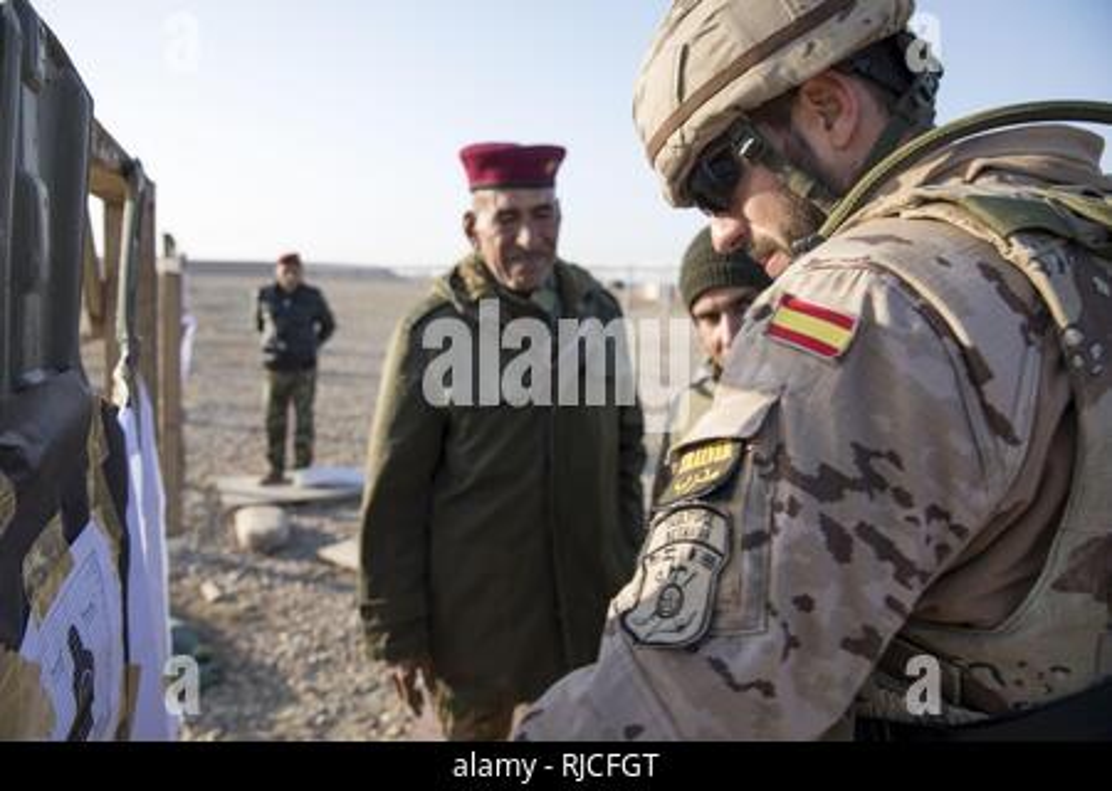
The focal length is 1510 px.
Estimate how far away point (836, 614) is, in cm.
177.7
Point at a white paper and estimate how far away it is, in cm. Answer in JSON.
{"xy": [82, 643], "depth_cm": 194.3}
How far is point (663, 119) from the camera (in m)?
2.099
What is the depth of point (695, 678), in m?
1.779
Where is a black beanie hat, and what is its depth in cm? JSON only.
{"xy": [717, 270], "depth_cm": 308.9}
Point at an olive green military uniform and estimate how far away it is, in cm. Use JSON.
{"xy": [495, 510], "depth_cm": 308.7}
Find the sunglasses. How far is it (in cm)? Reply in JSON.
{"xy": [725, 166], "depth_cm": 208.1}
